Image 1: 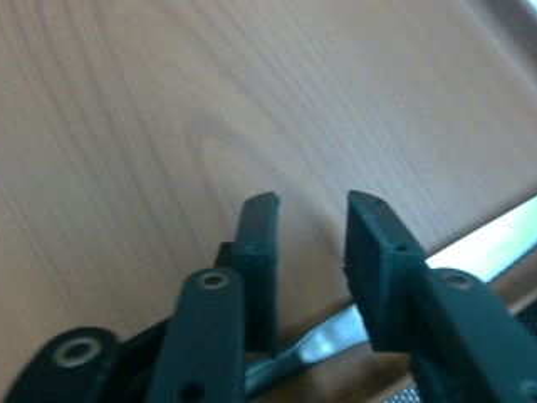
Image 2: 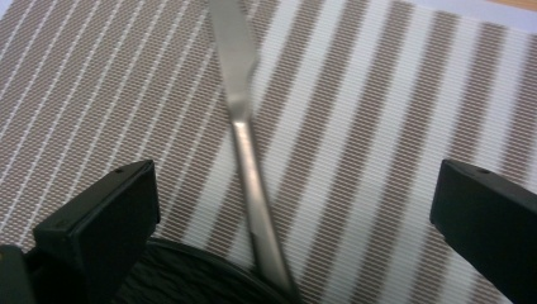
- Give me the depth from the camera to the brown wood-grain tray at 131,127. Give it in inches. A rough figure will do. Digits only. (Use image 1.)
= 6
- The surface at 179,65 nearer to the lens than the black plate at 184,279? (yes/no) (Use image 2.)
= no
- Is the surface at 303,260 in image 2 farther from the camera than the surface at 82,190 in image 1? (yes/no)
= no
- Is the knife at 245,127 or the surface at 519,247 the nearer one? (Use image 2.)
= surface at 519,247
